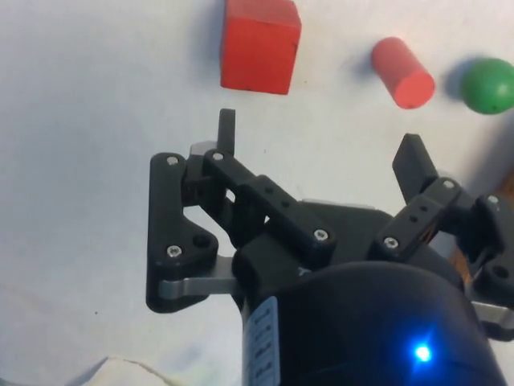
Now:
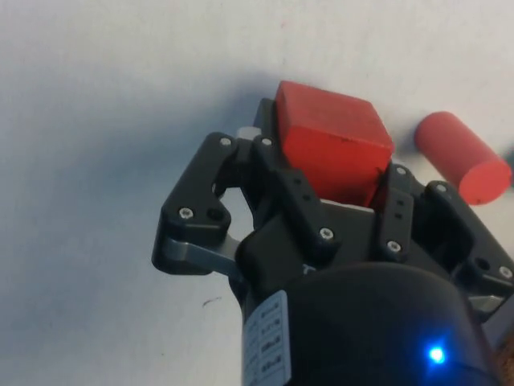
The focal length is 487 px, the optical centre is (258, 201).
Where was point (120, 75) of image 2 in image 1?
[137, 11]
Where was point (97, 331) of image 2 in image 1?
[129, 223]
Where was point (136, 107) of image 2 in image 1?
[150, 37]
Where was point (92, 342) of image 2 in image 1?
[125, 232]
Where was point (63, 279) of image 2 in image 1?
[100, 179]
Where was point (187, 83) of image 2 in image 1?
[188, 17]
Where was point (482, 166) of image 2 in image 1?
[411, 76]
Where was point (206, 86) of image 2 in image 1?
[203, 19]
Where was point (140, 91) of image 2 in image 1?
[153, 24]
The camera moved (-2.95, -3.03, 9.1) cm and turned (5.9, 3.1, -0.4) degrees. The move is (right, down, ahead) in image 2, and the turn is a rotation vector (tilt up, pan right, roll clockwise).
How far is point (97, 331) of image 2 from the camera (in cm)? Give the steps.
Same point in image 1: (129, 223)
Lens distortion: small
With the camera's turn undone = (129, 223) rotated by (-5.9, -3.1, 0.4) degrees = (99, 273)
Disparity in y = 273 - 331 = -58 px
Pixels from centre = 273 - 201 = 72 px
Depth = (focal length × move down - pixels from centre × move ahead) / disparity = (487 × (-3.03) - 72 × 9.1) / (-58) = (-1475.61 - 655.2) / (-58) = -2130.81 / (-58) = 36.7 cm
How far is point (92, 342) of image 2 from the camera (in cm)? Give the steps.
Same point in image 1: (125, 232)
Lens distortion: small
With the camera's turn undone = (125, 232) rotated by (-5.9, -3.1, 0.4) degrees = (94, 283)
Disparity in y = 283 - 342 = -59 px
Pixels from centre = 283 - 201 = 82 px
Depth = (focal length × move down - pixels from centre × move ahead) / disparity = (487 × (-3.03) - 82 × 9.1) / (-59) = (-1475.61 - 746.2) / (-59) = -2221.81 / (-59) = 37.7 cm
